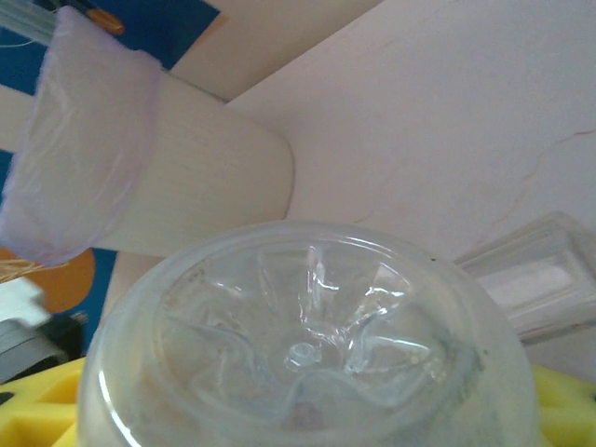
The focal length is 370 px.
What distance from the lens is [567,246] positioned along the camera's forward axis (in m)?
0.19

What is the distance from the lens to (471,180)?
298mm

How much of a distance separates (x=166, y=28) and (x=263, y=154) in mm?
333

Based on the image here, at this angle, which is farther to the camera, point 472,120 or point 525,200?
point 472,120

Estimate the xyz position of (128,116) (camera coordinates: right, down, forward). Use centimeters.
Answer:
(-16.7, -10.6, 36.2)

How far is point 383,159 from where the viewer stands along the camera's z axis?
384 mm

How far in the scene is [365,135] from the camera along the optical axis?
41.5cm

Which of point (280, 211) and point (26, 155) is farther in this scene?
point (280, 211)

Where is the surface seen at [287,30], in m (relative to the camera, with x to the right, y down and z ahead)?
(-0.014, -0.300, 0.565)

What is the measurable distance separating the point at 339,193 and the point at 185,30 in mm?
420

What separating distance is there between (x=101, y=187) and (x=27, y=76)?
0.46m

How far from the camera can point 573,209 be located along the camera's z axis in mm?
236

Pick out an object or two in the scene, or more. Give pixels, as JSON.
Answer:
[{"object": "clear bottle", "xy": [307, 363]}]

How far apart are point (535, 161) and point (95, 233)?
40.7 centimetres

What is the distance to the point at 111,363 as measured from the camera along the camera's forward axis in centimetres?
7.4

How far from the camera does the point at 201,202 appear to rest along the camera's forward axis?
1.349 ft

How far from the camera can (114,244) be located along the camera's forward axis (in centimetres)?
41.0

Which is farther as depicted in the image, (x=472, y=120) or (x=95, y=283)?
(x=95, y=283)
